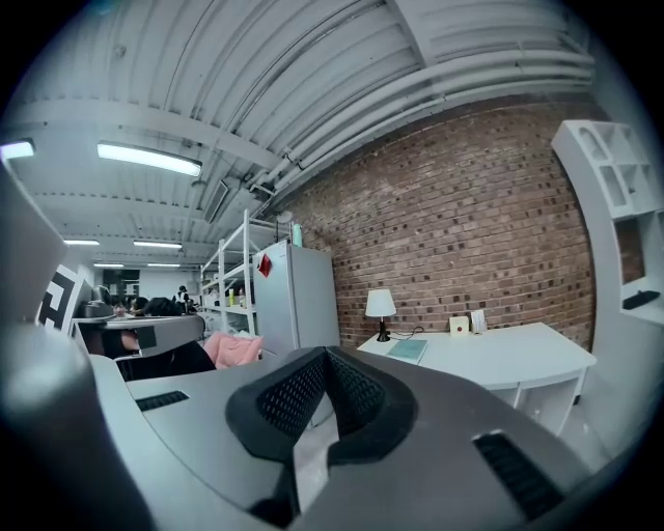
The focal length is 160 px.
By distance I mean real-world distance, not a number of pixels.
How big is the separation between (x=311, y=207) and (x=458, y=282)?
5.070 ft

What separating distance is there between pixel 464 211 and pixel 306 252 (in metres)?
1.163

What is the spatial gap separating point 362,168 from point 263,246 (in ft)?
4.734

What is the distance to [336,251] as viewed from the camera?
1.464 meters

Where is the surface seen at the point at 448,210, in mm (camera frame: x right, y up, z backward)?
(812, 407, -892)

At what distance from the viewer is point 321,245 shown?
5.203 ft

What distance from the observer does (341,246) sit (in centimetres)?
143.0

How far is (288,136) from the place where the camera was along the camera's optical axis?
1383 mm

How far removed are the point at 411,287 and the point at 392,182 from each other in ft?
2.810

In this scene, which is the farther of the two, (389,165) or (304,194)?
(304,194)

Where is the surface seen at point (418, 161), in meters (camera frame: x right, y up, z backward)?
(0.690, 0.850, -0.994)

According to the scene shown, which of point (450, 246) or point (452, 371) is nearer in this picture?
point (452, 371)

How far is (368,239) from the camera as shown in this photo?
1.267 m

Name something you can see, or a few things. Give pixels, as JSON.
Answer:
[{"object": "desk", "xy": [498, 354]}]

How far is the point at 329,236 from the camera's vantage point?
152.0 cm

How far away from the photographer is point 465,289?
829mm

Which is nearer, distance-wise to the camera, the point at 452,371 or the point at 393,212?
the point at 452,371

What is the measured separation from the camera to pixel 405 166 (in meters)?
1.063
